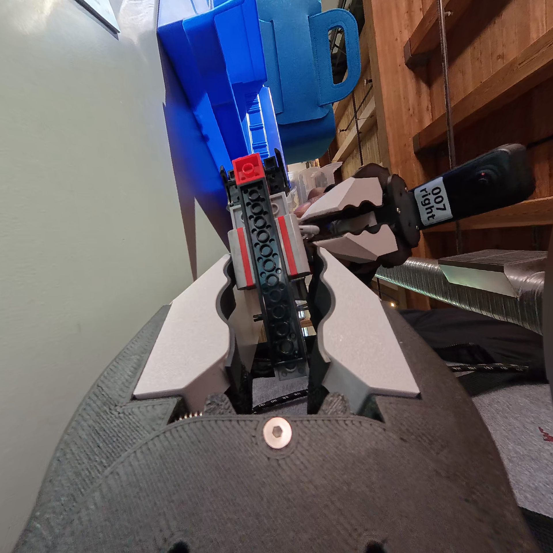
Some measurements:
- depth difference (the point at (151,173) farther than the lego model near (263,236)): 25 millimetres
- the point at (429,1) distance to camera: 3186 millimetres
- distance camera to the point at (351,192): 170 millimetres
